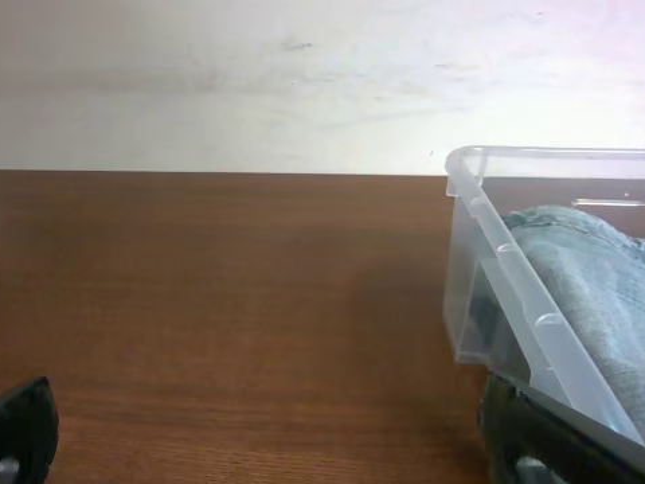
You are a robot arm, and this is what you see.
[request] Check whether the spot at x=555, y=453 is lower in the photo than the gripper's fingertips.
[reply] Yes.
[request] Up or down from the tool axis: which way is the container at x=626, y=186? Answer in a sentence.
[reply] You'd move down.
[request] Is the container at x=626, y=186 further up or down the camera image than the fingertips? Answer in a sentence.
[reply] In the camera image, the container at x=626, y=186 appears further up.
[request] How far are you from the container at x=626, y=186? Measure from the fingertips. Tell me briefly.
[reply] approx 35.4 centimeters
